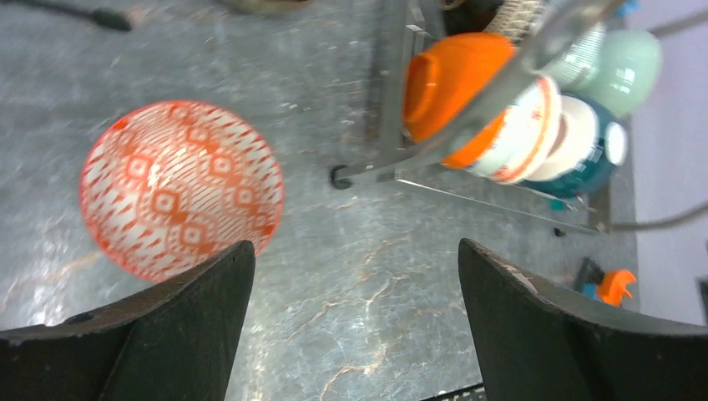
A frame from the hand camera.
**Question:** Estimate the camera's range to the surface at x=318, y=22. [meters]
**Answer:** 0.347 m

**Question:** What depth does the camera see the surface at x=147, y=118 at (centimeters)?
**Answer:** 22.1 cm

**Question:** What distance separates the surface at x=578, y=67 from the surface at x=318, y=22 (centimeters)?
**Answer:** 27.0 cm

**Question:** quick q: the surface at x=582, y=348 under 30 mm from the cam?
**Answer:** No

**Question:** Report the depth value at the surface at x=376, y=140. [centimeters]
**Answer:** 37.5 cm

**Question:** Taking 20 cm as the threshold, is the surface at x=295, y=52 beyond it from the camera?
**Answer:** Yes

